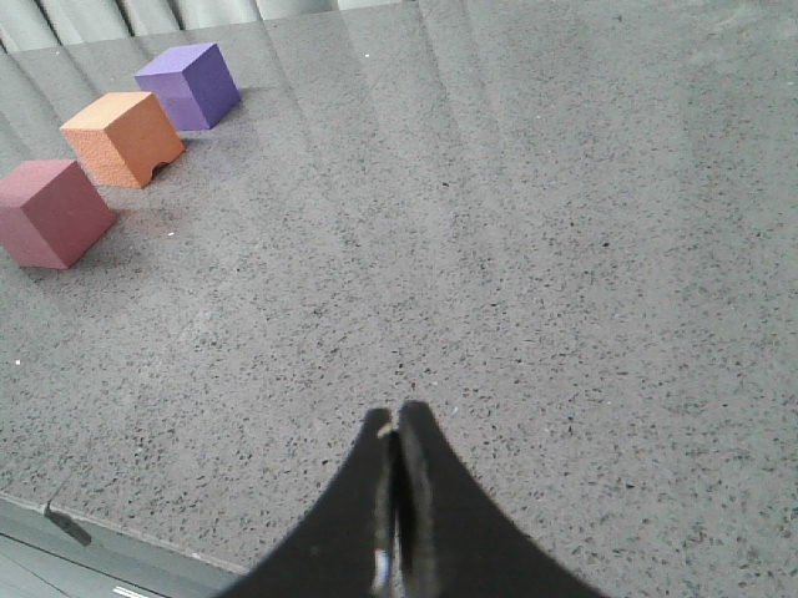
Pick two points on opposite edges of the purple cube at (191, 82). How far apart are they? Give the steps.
True size ≈ 8.0 cm
Opposite edges: (166, 50), (220, 118)
Size in the image = √((220 − 166)² + (118 − 50)²) = 87 px
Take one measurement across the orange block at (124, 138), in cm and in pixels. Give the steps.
True size ≈ 8.0 cm
Opposite edges: (99, 100), (151, 178)
Size in the image = √((151 − 99)² + (178 − 100)²) = 94 px
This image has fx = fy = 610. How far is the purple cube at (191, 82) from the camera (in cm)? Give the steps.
Distance from the camera = focal length × true size / size in the image = 610 × 8.0 / 87 = 56.1 cm
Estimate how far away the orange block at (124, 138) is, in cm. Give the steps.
Distance from the camera = focal length × true size / size in the image = 610 × 8.0 / 94 = 51.9 cm
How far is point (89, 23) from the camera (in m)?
0.922
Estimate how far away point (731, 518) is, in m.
0.226
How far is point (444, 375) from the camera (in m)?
0.305
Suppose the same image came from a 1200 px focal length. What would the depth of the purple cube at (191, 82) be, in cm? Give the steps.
Distance from the camera = focal length × true size / size in the image = 1200 × 8.0 / 87 = 110.3 cm
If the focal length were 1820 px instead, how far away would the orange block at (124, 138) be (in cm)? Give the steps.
Distance from the camera = focal length × true size / size in the image = 1820 × 8.0 / 94 = 154.9 cm
